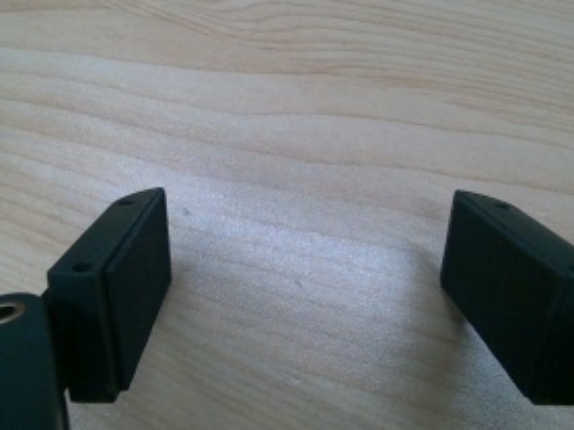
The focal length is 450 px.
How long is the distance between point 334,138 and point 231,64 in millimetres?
42

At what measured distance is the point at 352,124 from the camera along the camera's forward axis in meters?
0.131

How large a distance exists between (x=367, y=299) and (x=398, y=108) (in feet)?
0.200

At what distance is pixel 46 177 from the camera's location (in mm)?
118

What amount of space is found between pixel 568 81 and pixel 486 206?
0.088 meters

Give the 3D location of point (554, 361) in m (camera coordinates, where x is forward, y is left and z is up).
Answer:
(0.068, -0.040, -0.022)

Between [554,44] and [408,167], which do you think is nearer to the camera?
[408,167]

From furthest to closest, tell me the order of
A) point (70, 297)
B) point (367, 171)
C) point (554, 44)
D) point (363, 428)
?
point (554, 44) → point (367, 171) → point (363, 428) → point (70, 297)

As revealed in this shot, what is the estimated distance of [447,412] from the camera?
3.78 inches

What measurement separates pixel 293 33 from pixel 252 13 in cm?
1.7

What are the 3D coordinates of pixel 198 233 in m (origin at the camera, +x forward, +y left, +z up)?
(0.113, 0.022, -0.005)

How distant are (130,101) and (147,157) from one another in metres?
0.021

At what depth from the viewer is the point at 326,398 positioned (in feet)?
0.316

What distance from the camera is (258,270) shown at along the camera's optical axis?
109mm

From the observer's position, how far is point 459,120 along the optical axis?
5.29 inches

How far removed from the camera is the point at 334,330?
0.339ft

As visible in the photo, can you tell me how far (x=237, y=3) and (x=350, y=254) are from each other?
0.323 ft

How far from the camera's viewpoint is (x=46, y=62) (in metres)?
0.136

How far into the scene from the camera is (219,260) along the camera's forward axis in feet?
0.360

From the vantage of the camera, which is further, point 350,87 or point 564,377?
point 350,87

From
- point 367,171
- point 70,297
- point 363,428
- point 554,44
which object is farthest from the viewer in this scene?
point 554,44

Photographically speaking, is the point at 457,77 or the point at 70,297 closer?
the point at 70,297

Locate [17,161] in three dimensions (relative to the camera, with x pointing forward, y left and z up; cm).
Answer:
(12.0, 7.4, 1.5)
